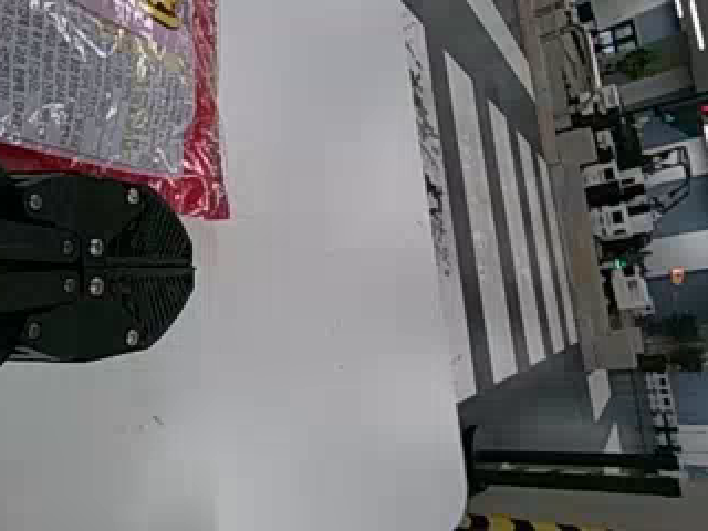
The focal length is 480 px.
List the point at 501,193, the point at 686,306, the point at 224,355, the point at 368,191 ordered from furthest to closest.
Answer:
the point at 686,306
the point at 501,193
the point at 368,191
the point at 224,355

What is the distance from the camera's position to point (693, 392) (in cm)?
1304.7

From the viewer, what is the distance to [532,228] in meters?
4.670

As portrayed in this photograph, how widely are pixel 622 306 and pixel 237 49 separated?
29.983ft

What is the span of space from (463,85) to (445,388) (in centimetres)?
342.3

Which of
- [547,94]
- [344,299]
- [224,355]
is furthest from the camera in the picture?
[547,94]

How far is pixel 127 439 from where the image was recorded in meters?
0.220

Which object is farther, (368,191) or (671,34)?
(671,34)

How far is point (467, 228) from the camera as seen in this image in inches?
120.47

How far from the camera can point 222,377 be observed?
0.274 meters

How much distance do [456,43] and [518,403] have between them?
266.2 cm

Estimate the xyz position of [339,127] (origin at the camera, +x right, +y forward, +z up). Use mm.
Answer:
(-13, 434, 125)

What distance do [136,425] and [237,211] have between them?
143 millimetres

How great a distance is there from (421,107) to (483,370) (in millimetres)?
1584

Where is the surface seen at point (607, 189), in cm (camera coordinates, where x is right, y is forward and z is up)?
(435.4, 834.4, 131.6)

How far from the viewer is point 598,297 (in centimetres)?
676.7

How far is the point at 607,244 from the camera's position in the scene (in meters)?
9.139

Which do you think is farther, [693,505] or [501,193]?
[501,193]

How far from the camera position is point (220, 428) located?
0.873ft

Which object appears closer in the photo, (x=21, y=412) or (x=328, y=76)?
(x=21, y=412)

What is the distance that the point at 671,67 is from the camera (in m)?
13.269

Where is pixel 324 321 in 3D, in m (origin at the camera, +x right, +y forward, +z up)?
(-0.023, 0.364, -0.043)

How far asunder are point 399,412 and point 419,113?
248.6 centimetres
